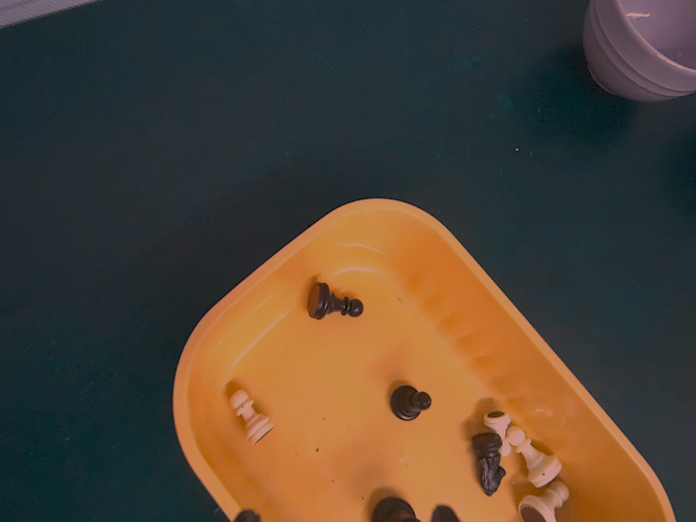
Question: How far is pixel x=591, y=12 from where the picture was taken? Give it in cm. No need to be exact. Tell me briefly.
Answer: The estimated depth of pixel x=591, y=12 from the camera is 35cm.

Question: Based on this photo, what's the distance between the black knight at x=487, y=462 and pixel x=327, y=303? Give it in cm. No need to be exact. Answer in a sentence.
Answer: The actual distance between the black knight at x=487, y=462 and pixel x=327, y=303 is close to 13cm.

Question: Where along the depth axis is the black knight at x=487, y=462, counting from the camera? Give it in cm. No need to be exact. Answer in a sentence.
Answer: The z-distance from the camera to the black knight at x=487, y=462 is 25cm.

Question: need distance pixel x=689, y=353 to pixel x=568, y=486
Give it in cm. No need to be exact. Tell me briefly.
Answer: Measured point to point, pixel x=689, y=353 and pixel x=568, y=486 are 15cm apart.

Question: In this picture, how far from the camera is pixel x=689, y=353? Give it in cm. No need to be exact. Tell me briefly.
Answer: The distance from the camera to pixel x=689, y=353 is 32cm.

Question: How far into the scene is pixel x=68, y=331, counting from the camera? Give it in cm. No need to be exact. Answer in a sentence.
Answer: Relative to the camera, pixel x=68, y=331 sits at a depth of 24cm.

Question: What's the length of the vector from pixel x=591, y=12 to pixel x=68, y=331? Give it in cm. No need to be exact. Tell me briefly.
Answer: The distance from pixel x=591, y=12 to pixel x=68, y=331 is 41cm.

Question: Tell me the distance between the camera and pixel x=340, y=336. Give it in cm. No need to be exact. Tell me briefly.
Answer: The photo places pixel x=340, y=336 at a depth of 27cm.

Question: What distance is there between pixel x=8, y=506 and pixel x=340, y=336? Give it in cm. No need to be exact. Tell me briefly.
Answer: The real-world distance between pixel x=8, y=506 and pixel x=340, y=336 is approximately 19cm.

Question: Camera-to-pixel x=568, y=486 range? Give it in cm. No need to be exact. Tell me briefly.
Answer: The estimated depth of pixel x=568, y=486 from the camera is 26cm.

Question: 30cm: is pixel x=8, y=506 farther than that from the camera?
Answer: nope

